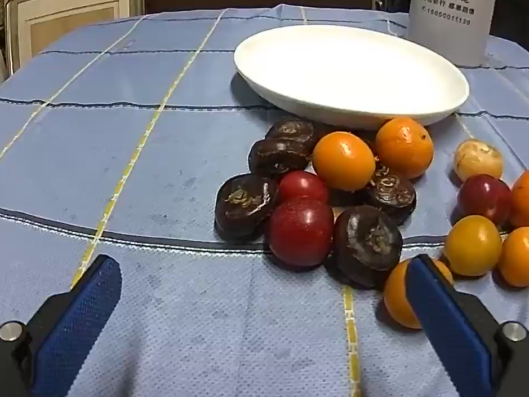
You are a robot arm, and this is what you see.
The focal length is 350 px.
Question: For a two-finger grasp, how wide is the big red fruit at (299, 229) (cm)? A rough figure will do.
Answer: 3

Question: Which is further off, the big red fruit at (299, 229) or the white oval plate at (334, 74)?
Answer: white oval plate

